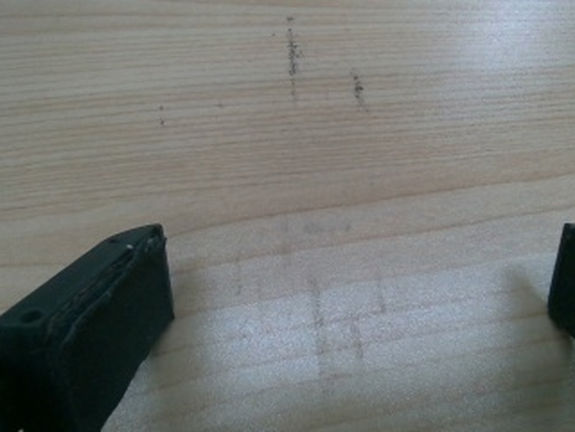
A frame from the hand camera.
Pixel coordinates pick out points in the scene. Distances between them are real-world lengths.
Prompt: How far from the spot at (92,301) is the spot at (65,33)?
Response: 130 mm

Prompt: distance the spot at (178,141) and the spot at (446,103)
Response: 86 mm

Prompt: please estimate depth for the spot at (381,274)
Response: 99 mm

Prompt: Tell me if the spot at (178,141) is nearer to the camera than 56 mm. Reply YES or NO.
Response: NO

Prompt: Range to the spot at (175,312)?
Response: 100 mm

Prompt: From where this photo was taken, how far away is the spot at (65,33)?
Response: 151 mm

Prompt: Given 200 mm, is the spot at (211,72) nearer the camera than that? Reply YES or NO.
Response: YES

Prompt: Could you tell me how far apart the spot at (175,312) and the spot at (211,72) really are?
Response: 82 mm

